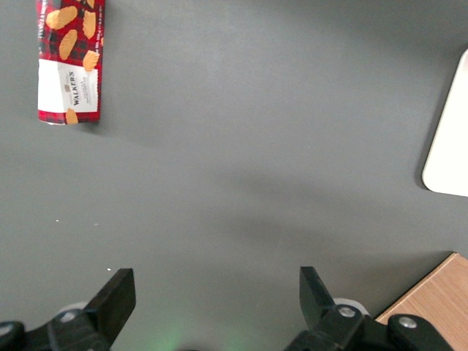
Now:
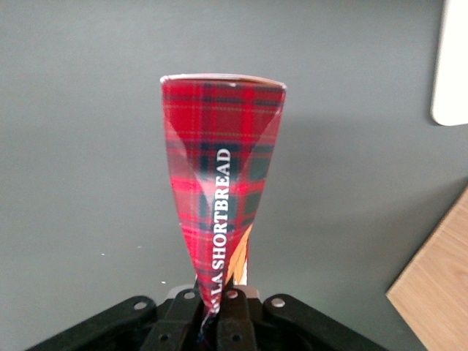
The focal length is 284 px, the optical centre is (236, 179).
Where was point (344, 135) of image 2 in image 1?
[330, 171]
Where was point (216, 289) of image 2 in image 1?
moved
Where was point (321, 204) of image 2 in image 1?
[290, 235]
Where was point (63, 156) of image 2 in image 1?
hidden
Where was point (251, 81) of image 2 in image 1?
moved
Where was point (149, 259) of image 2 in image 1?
[103, 239]
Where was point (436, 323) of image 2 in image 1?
out of view
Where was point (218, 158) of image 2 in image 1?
moved
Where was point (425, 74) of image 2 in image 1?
[423, 133]
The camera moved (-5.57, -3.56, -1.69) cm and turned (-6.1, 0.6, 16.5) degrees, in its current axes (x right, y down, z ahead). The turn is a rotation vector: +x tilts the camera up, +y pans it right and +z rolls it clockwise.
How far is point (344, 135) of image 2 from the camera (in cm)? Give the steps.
Same point in image 1: (330, 171)
Lens distortion: small
Corrected for the turn = (330, 171) rotated by (6.1, -0.6, -16.5) degrees = (317, 115)
Shift in x = 317 − 344 = -27 px
Pixels from centre = 317 − 236 = 81 px
Depth = (focal length × move right − pixels from centre × move ahead) / shift = (284 × (-5.57) − 81 × (-1.69)) / (-27) = (-1581.88 − (-136.89)) / (-27) = -1444.99 / (-27) = 53.5 cm
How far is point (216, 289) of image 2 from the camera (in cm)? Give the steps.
Same point in image 1: it moved, so can't triangulate
Depth ≈ 10.4 cm
